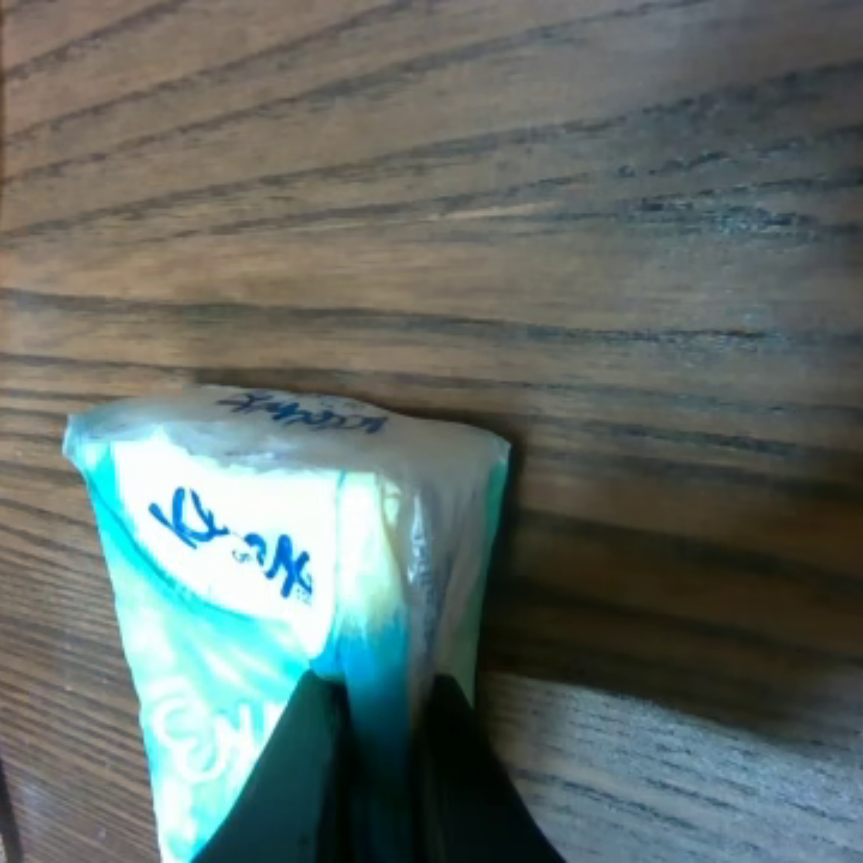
* **the teal packet near (245, 576) distance from fingertips:** 26 millimeters
